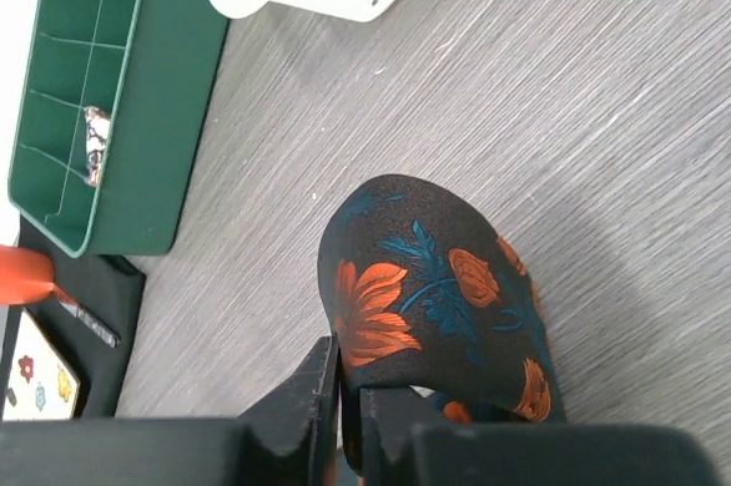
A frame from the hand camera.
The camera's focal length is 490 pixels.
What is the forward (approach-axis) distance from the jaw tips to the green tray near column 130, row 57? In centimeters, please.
29.9
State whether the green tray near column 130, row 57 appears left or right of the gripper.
left
